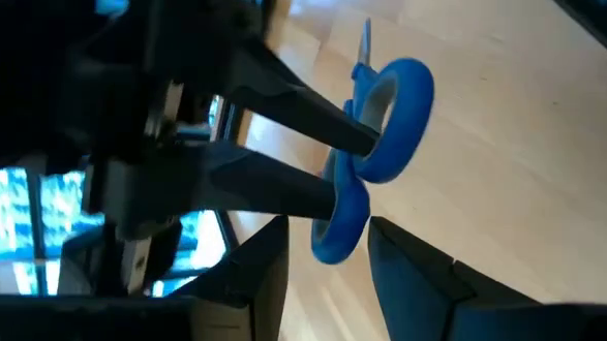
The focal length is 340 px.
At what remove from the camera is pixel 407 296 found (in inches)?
3.00

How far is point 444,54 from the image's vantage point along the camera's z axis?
0.810 ft

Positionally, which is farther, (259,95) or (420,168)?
(420,168)

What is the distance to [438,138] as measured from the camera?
0.818 ft

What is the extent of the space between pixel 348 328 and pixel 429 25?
0.282 metres

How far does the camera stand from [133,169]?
11.0 cm

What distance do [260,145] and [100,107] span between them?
427 mm

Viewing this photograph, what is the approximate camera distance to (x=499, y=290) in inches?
2.44

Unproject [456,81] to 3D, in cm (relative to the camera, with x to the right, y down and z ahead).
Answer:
(10.8, -6.3, 23.7)

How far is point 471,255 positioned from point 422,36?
16.8 cm

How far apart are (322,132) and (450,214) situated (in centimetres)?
16.9

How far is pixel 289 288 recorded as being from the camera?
1.438ft

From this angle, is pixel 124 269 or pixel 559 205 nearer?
pixel 124 269

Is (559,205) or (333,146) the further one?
(559,205)

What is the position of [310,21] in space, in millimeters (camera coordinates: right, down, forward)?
(9, -182, 408)

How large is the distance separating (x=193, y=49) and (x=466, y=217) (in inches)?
8.06

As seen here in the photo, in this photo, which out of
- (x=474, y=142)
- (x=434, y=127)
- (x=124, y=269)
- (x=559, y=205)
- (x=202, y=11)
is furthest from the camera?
(x=434, y=127)

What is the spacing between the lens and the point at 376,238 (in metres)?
0.095

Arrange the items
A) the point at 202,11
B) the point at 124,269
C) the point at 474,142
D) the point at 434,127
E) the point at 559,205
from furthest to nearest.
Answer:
the point at 434,127
the point at 474,142
the point at 559,205
the point at 124,269
the point at 202,11

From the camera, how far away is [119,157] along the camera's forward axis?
114mm

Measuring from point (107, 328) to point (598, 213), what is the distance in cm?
21.4

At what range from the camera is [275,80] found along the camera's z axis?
10.5cm

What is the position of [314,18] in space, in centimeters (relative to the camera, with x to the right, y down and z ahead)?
(1.4, -18.2, 40.1)
